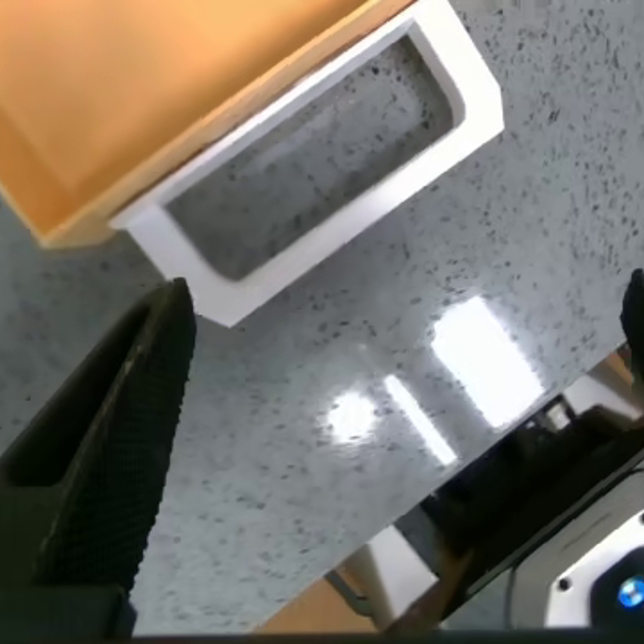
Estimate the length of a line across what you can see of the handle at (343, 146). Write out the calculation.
Physical size: about 14.5 cm
Edge pixels: (165, 276), (476, 51)
Apparent size = sqrt((476 - 165)^2 + (276 - 51)^2) = 384 px
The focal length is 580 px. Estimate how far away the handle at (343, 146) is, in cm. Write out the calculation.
Distance from the camera = focal length * physical size / apparent size = 580 * 14.5 / 384 = 21.9 cm
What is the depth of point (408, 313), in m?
0.262
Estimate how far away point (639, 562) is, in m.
0.330
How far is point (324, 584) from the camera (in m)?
0.889
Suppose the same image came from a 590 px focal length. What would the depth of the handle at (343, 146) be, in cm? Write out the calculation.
Distance from the camera = focal length * physical size / apparent size = 590 * 14.5 / 384 = 22.3 cm
